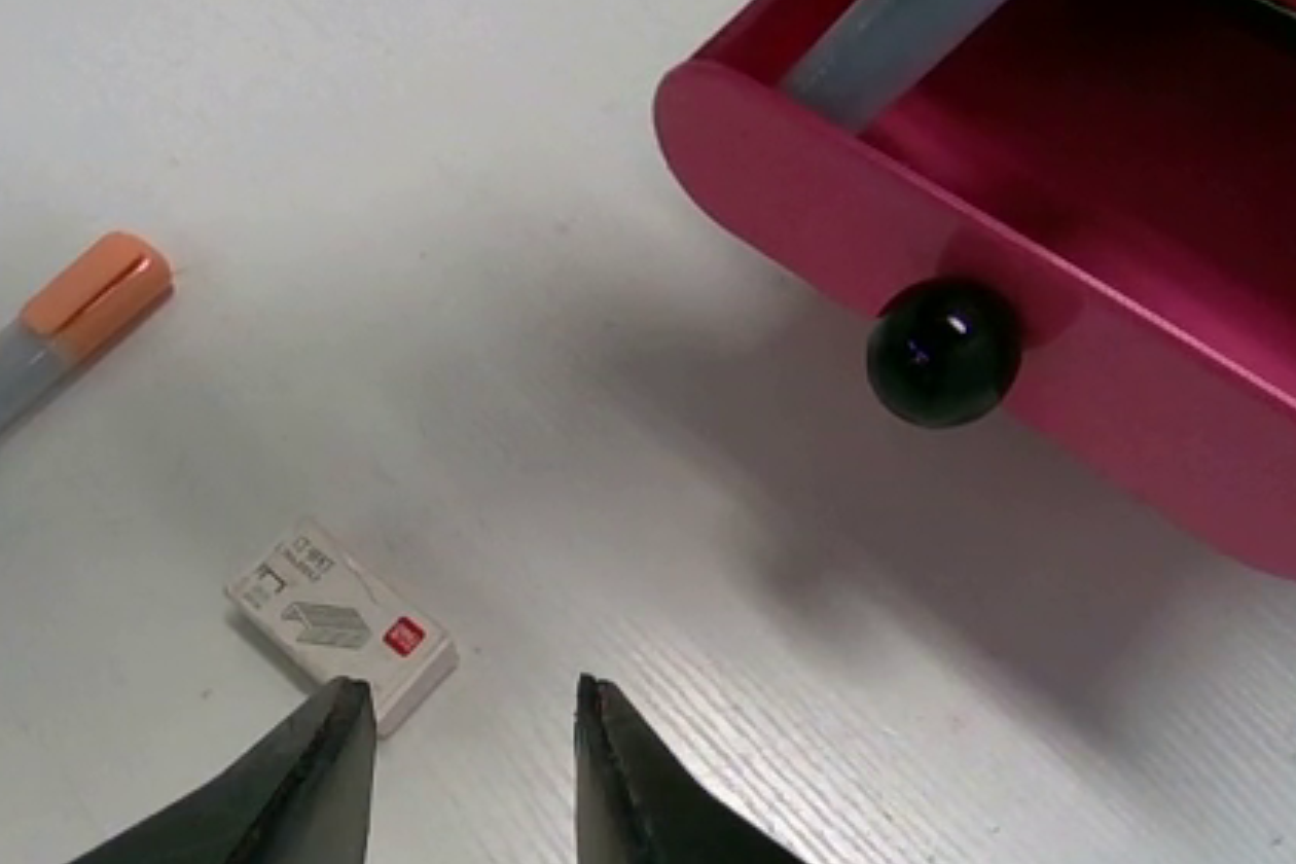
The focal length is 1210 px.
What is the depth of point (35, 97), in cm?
42.1
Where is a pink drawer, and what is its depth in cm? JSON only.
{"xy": [1251, 260], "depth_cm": 26.5}
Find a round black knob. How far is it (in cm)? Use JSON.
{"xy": [942, 356], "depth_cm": 23.7}
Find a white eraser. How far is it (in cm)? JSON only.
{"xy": [340, 624], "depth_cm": 30.6}
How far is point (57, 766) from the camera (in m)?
0.310
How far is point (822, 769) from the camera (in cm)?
29.7
